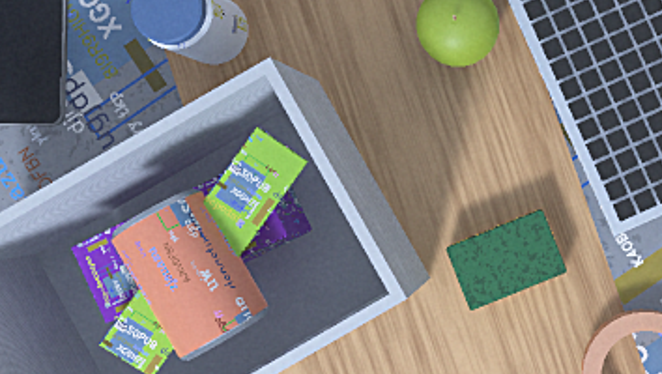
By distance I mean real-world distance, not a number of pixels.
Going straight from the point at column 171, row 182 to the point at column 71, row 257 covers 10.9 centimeters.
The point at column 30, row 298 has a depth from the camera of 94.2 centimeters.
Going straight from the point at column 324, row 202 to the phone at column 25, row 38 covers 30.2 centimeters.
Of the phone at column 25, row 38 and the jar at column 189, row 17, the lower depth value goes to the jar.
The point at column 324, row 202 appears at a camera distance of 94.3 centimeters.
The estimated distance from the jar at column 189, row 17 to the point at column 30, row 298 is 28.2 centimeters.
